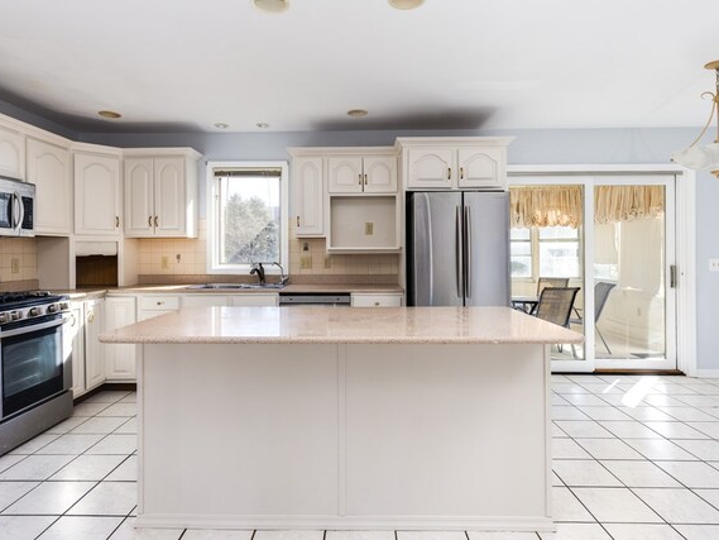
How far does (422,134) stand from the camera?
454cm

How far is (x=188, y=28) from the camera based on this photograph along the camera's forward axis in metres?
2.52

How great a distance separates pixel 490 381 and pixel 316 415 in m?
0.77

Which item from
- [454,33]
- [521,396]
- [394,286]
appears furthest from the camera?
[394,286]

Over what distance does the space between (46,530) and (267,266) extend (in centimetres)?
292

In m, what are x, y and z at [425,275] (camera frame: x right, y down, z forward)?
(0.55, 0.04, 3.82)

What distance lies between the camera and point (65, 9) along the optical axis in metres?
2.31

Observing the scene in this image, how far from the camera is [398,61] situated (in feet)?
9.71

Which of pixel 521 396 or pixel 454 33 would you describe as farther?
pixel 454 33

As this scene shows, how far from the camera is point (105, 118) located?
4.04 m

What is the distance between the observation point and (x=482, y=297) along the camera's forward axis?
3.82m

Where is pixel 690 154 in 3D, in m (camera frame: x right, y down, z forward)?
(1.96, -0.68, 2.73)

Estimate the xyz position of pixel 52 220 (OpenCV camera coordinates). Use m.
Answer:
(-2.53, -0.40, 3.65)

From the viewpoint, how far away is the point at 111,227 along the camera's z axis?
13.5ft

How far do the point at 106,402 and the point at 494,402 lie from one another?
3227 mm

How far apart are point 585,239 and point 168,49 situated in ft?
13.3

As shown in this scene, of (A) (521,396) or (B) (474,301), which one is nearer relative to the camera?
(A) (521,396)

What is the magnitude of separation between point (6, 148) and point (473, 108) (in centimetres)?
360

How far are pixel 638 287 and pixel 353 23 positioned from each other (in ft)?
13.0

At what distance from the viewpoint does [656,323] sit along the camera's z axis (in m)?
4.72

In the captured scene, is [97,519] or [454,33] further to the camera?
[454,33]

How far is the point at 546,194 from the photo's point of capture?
184 inches

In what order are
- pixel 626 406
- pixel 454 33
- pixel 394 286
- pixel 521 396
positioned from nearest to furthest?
1. pixel 521 396
2. pixel 454 33
3. pixel 626 406
4. pixel 394 286
